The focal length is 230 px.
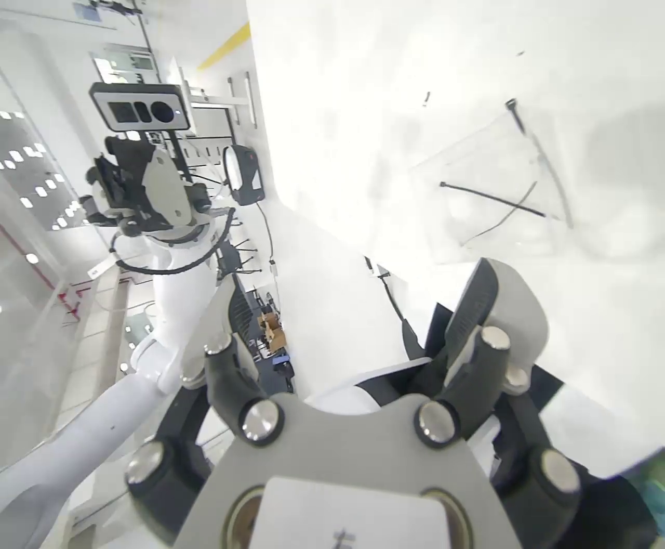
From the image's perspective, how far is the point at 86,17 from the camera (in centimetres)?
384.7

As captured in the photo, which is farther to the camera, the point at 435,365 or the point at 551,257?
the point at 435,365

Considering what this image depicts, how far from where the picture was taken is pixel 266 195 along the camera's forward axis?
2.988 meters

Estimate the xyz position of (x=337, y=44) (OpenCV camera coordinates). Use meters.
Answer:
(-0.019, -0.269, 0.293)

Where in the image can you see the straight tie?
(496,199)

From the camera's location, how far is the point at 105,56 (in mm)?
4164

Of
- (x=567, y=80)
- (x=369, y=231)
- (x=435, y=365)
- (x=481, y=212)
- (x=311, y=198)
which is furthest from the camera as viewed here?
(x=435, y=365)

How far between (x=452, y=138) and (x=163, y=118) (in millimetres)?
280

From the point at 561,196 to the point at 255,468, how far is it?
21.7cm

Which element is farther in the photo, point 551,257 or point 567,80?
point 551,257

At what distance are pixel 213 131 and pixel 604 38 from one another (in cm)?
398.6

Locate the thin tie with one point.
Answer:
(512, 211)

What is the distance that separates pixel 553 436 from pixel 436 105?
0.740 metres

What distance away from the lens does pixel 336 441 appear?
0.055 meters

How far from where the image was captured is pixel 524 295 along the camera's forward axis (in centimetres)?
7.7

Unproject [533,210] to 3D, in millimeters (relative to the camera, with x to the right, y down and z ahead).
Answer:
(137, -35, 176)

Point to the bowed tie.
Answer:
[513, 105]

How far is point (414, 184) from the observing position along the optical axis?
25.8cm

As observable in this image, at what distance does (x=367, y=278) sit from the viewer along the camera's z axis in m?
1.646

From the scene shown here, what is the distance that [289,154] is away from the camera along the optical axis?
19.72 inches
